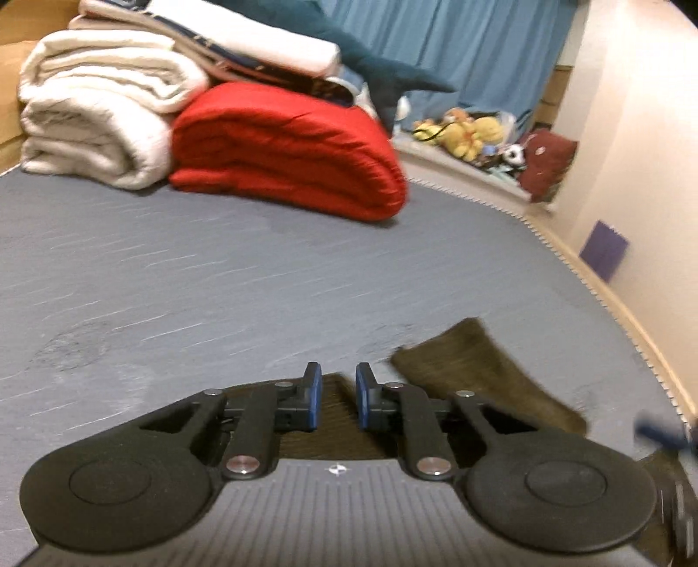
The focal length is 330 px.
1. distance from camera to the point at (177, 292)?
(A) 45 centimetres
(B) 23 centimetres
(A) 45 centimetres
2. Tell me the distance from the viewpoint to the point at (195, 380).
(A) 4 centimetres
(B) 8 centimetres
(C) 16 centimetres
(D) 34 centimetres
(D) 34 centimetres
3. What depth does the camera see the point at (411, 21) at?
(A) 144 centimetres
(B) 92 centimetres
(A) 144 centimetres
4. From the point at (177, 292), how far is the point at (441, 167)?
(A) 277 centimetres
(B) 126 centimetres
(B) 126 centimetres
